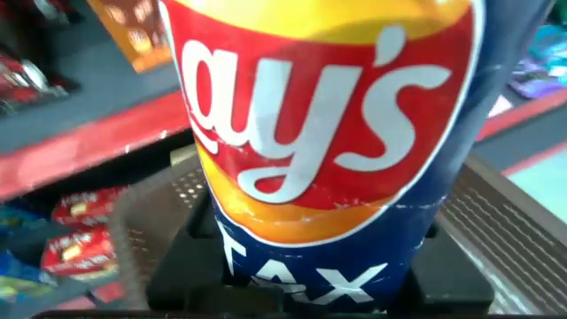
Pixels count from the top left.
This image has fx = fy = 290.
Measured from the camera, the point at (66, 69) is 13.8 inches away.
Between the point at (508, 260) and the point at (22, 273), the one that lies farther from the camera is the point at (22, 273).
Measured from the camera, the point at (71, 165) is 12.7 inches away.
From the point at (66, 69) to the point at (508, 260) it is 21.4 inches.
